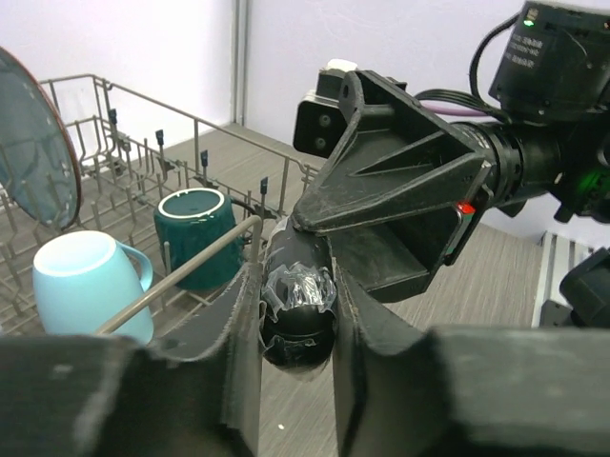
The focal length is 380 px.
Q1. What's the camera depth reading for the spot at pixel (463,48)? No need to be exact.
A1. 60 centimetres.

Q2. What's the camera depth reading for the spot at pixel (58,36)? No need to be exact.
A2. 54 centimetres.

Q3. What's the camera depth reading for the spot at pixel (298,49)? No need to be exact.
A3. 77 centimetres.

